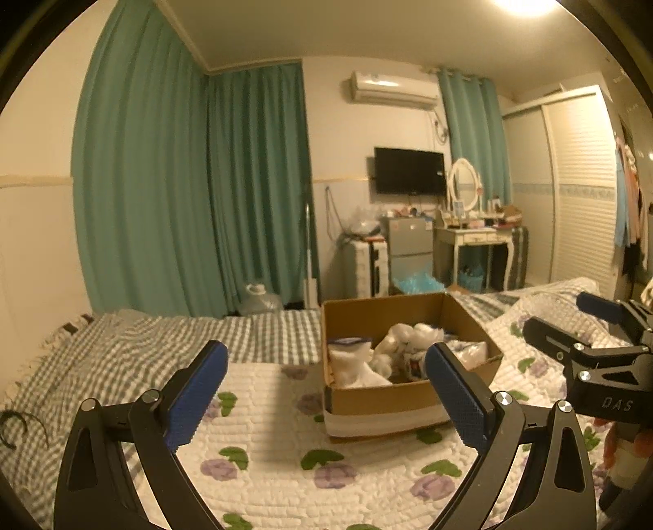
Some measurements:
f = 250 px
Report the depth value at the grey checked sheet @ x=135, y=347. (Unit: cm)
38.8 centimeters

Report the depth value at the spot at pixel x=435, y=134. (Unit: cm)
206.7 centimeters

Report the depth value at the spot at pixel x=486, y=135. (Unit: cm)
200.3 centimeters

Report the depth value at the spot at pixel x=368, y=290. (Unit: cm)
191.7 centimeters

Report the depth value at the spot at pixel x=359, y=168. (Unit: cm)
209.8 centimeters

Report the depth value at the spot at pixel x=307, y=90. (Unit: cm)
189.7 centimeters

